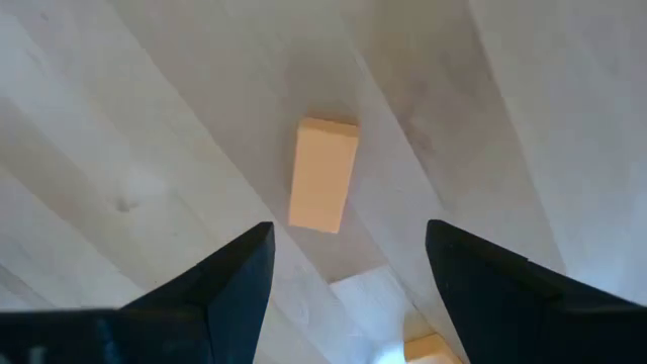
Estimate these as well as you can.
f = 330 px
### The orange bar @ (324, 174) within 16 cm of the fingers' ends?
yes

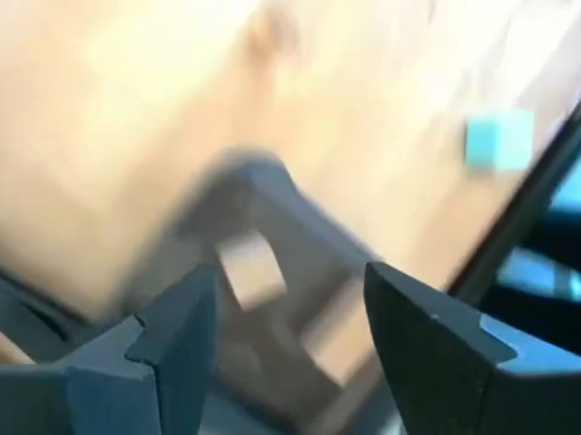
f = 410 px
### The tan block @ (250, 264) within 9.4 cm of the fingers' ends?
no

